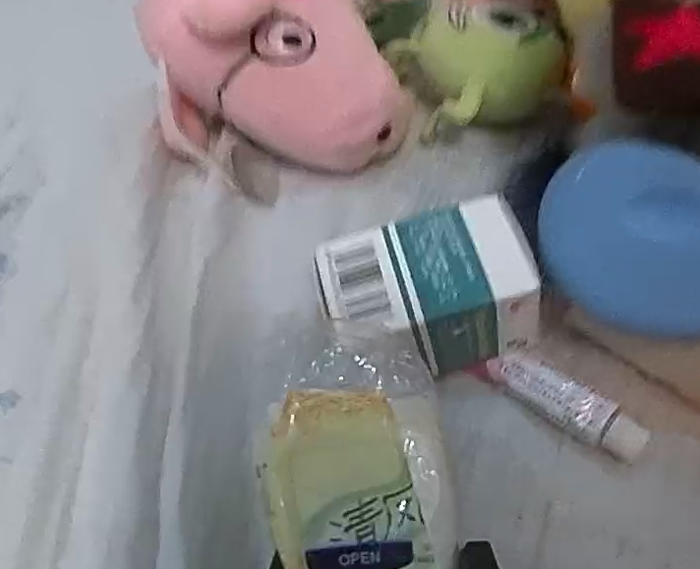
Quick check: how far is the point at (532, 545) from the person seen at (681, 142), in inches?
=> no person visible
At which pixel can you see the wet-wipe pack, and how far away, in inches?
=> (367, 565), 3.8 in
I'm trying to tell which is farther from the camera, the point at (86, 544) or the point at (64, 402).
=> the point at (64, 402)
